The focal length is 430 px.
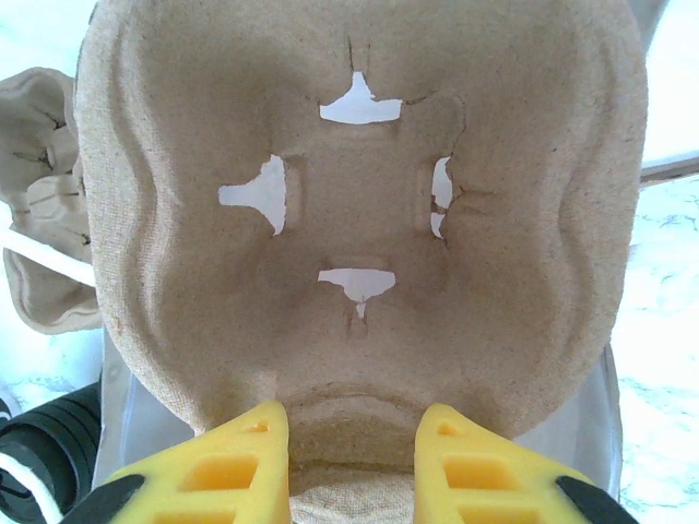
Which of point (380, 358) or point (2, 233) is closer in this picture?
point (380, 358)

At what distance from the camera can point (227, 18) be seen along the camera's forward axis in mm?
85

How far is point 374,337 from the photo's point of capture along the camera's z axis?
0.105 m

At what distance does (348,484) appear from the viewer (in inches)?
3.31

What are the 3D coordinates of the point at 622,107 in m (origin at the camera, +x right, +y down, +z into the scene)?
(0.050, -0.029, 0.078)

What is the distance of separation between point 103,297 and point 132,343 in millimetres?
11

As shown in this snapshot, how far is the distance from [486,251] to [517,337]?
0.022 m

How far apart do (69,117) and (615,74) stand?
15.30 inches

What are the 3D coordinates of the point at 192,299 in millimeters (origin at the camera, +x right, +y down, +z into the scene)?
(-35, 8, 95)

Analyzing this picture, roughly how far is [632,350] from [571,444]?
0.406 ft

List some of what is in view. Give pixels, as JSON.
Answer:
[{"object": "brown pulp cup tray", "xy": [359, 163]}]

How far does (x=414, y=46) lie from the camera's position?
3.80 inches

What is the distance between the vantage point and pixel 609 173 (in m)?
0.080

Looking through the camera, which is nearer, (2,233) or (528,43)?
(528,43)

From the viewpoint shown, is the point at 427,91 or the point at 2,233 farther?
the point at 2,233

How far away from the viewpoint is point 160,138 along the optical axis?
0.082 m

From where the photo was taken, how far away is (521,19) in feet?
0.272

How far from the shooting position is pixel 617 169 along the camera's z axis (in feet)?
0.261
